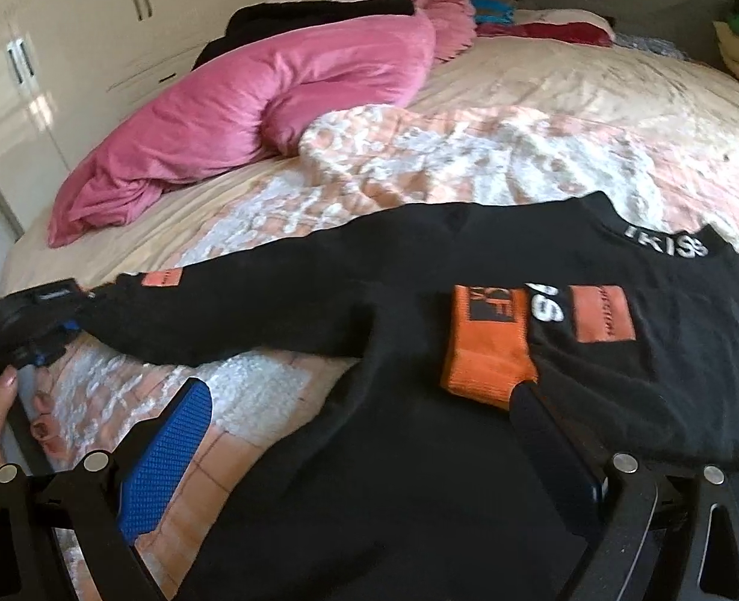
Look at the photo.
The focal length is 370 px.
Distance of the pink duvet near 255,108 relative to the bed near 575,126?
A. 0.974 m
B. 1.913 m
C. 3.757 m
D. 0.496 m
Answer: D
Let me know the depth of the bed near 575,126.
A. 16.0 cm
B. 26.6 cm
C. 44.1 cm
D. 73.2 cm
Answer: C
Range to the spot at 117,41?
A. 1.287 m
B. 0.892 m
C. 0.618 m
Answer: A
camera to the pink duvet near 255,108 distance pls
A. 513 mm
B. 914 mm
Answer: A
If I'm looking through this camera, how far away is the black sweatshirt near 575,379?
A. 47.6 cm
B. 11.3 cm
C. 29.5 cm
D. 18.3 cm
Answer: D
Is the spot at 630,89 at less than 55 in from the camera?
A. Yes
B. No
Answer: A
